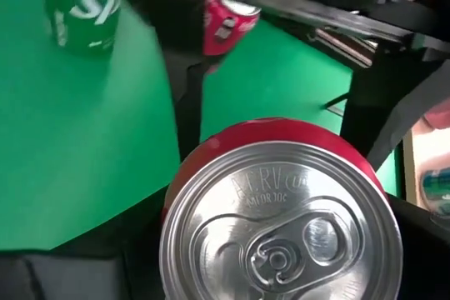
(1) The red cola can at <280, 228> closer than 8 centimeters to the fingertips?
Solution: yes
